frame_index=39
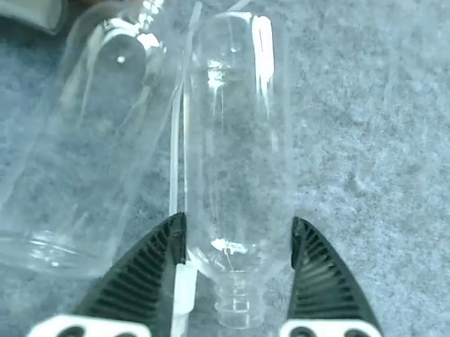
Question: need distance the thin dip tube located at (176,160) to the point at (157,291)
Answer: 7.2 cm

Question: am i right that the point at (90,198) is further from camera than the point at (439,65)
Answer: no

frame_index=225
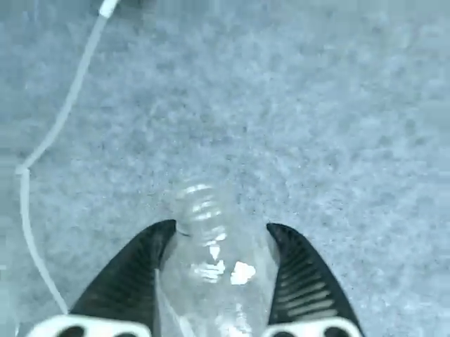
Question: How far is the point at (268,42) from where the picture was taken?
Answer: 13.8 cm

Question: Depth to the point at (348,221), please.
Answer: 17.0 cm

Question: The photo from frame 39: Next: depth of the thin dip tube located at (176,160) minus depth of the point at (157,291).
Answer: 6.1 cm

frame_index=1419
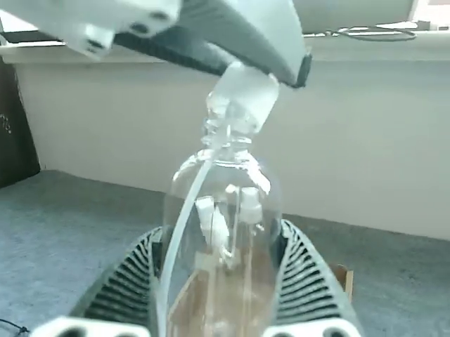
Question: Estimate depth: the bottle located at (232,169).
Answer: 11.6 cm

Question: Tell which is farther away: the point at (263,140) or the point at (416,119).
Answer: the point at (263,140)

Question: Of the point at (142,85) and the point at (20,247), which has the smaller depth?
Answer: the point at (20,247)

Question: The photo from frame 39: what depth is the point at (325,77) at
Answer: 15.7 cm

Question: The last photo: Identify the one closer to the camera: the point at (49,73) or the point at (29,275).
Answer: the point at (29,275)

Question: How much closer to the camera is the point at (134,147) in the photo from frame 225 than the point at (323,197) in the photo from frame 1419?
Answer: 33.5 cm

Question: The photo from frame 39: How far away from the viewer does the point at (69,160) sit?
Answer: 13.9 cm

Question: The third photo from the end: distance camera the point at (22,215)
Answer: 13.3 cm

